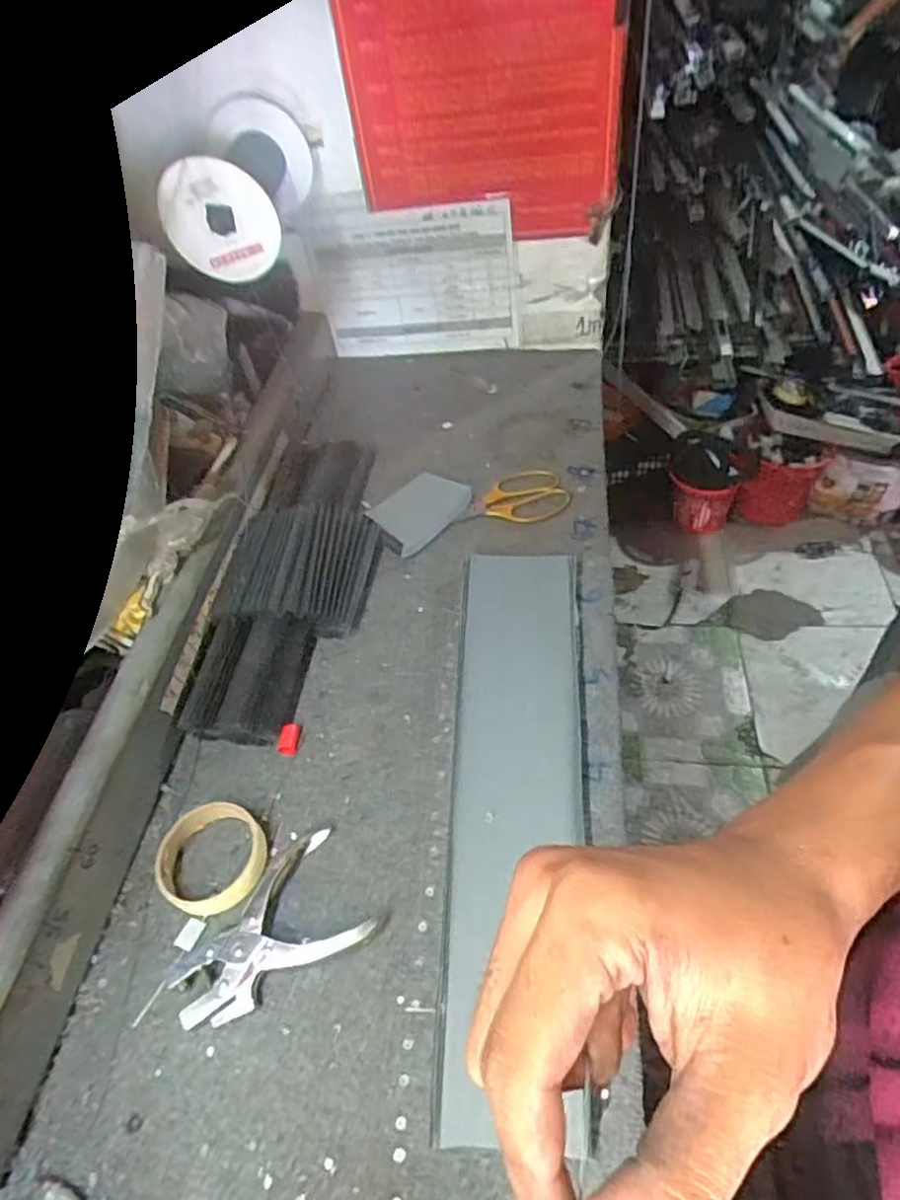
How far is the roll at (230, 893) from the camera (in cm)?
54.8
